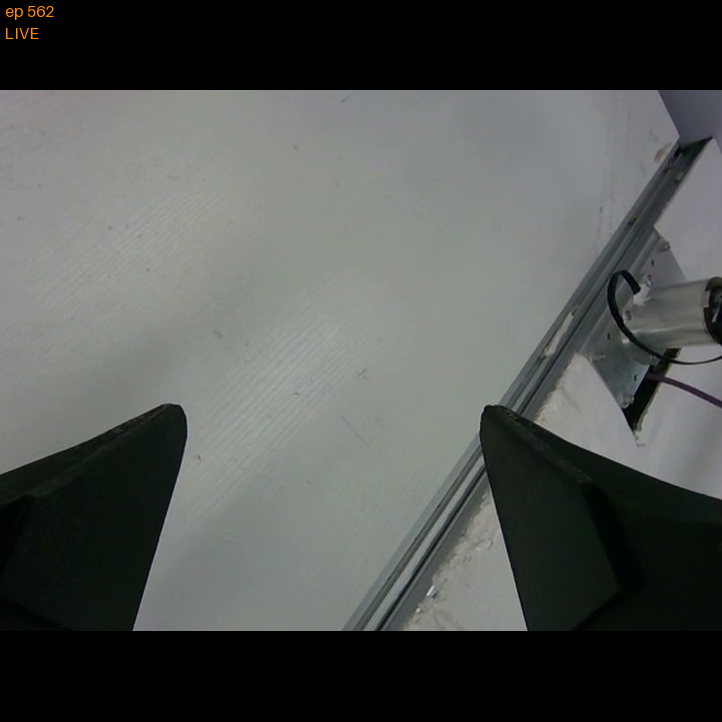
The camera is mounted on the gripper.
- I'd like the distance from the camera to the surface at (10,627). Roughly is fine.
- 7 centimeters
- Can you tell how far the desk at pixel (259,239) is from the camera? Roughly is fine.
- 33 centimeters
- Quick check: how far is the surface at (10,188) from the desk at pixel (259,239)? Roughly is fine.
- 14 centimeters
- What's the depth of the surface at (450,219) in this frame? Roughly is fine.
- 42 centimeters
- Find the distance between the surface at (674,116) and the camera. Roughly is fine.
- 65 centimeters
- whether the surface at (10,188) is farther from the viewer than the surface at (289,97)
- no
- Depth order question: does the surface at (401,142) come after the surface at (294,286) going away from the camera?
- yes
